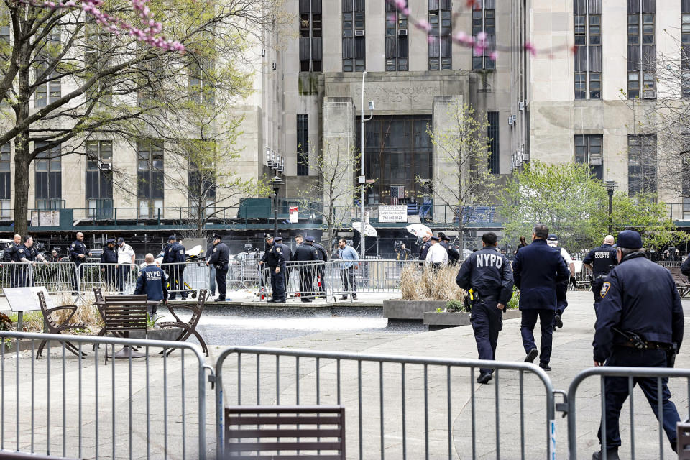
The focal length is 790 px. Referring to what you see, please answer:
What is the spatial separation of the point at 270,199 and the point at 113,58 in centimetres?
3176

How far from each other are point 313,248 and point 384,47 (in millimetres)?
45594

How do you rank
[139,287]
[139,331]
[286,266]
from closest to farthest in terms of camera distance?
1. [139,331]
2. [139,287]
3. [286,266]

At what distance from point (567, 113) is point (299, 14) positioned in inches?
902

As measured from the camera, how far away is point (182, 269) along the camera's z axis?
2119cm

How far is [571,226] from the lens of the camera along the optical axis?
40344 mm

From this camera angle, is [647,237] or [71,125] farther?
[71,125]

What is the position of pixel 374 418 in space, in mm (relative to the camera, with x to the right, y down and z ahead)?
(252, 1596, 6719)

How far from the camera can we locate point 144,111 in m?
21.9

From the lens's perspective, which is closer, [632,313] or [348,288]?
[632,313]

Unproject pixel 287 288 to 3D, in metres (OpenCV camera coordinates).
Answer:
(-1.50, 1.52, 20.58)

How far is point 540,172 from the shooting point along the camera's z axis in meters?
46.0

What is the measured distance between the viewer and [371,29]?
63031 millimetres

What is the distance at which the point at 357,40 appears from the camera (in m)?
64.2

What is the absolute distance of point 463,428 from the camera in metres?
6.94

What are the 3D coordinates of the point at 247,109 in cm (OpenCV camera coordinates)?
(-626, -774, 5106)

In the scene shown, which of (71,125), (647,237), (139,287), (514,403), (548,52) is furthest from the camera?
(71,125)

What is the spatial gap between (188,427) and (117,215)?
164 feet

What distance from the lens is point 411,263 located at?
1838 centimetres

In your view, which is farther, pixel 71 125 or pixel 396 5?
pixel 71 125

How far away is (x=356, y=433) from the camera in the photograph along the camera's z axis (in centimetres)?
664

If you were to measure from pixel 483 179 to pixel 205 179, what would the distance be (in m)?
17.4

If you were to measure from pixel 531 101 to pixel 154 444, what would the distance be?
50.9 m
